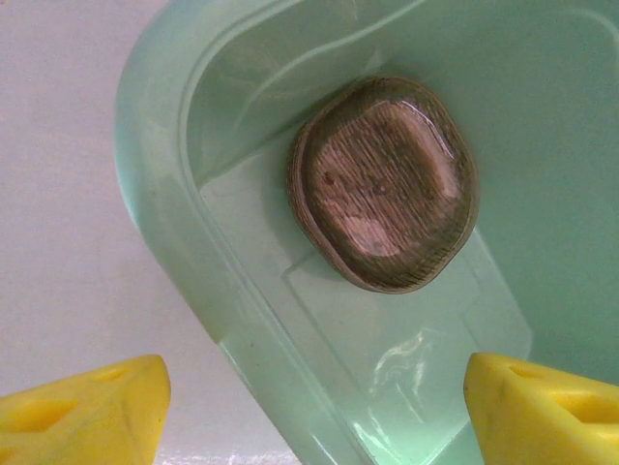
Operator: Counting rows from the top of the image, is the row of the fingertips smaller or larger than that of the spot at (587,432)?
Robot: smaller
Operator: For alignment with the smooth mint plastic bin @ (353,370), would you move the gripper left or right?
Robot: right
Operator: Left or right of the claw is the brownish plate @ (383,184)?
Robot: right
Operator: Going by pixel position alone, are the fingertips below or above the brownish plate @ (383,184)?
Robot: below
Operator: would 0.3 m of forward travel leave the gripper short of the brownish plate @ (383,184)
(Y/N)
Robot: N
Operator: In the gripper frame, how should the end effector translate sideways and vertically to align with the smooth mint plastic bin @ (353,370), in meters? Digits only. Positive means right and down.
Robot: 0.032, 0.162
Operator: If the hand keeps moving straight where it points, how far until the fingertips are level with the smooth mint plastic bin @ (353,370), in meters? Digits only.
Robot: 0.159
